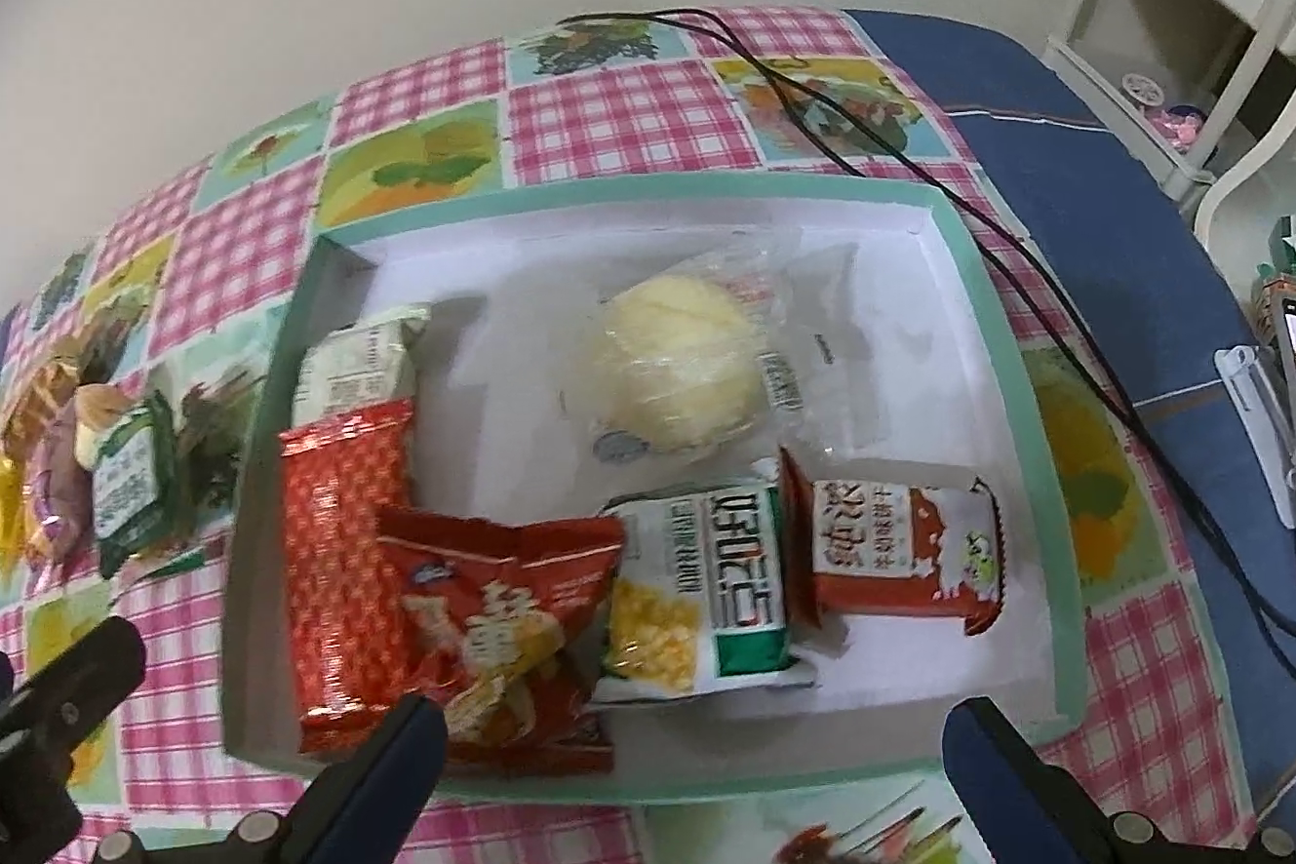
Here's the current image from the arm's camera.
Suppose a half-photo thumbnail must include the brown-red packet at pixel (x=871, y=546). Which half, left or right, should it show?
right
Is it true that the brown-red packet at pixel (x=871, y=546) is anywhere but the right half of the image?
no
